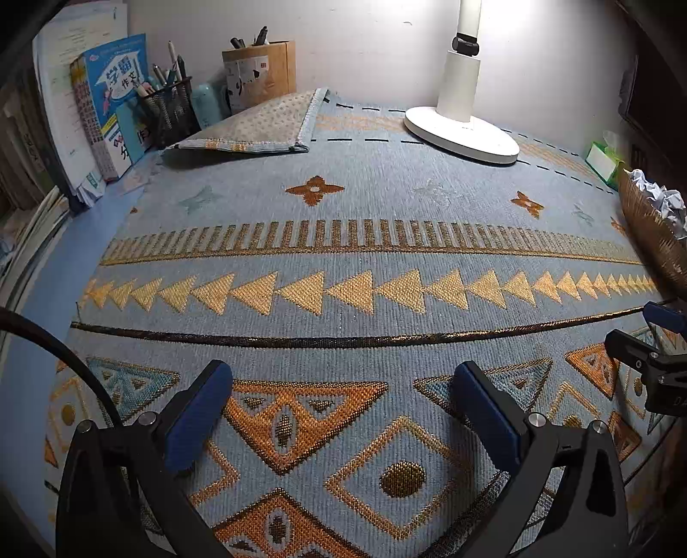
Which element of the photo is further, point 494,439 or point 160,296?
point 160,296

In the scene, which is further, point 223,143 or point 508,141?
point 508,141

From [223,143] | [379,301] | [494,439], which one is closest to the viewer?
[494,439]

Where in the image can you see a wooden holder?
[262,73]

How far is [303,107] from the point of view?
0.265m

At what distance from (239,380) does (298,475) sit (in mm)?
51

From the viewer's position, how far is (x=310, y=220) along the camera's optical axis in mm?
175

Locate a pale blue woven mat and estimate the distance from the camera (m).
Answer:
(344, 206), 0.184 m

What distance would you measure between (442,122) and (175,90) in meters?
0.370

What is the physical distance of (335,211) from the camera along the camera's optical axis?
18.1cm

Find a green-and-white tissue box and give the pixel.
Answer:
(603, 161)

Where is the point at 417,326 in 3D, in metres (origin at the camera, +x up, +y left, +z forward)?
(-0.021, -0.039, 0.128)

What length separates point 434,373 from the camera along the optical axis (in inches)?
4.47

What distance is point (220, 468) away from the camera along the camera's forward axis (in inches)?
3.39

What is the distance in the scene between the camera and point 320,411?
10.4 cm

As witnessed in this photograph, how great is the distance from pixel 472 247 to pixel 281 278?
0.411 ft

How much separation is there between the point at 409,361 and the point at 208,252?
0.455 ft

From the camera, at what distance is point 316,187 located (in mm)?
200

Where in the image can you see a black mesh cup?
[170, 112]

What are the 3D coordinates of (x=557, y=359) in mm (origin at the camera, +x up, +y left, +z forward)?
(-43, -127, 112)

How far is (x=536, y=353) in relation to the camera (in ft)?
0.379
